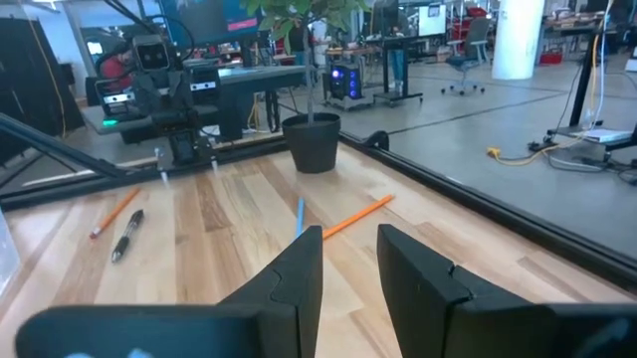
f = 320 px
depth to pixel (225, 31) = 1051mm
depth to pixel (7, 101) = 3090mm
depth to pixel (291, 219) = 487mm
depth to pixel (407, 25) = 4065mm
